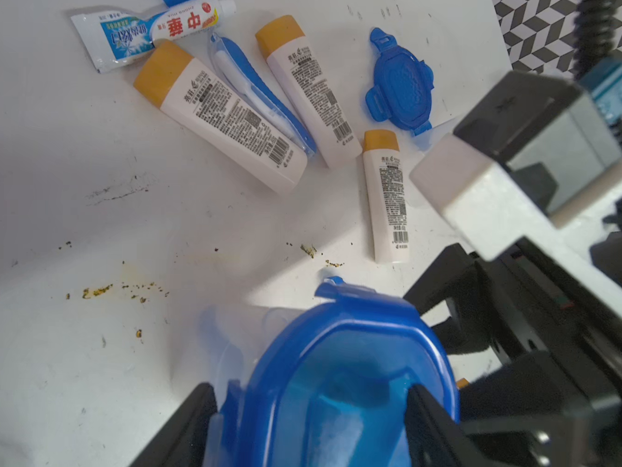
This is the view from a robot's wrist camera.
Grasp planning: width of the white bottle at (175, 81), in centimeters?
Approx. 3.6 centimeters.

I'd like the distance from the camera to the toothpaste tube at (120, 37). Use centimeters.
Approx. 19.7 centimeters.

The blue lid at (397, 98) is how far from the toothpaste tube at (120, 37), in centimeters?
Approx. 25.9 centimeters.

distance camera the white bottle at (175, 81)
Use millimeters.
Approx. 197 millimeters.

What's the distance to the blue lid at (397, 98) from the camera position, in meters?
Approx. 0.333 meters.

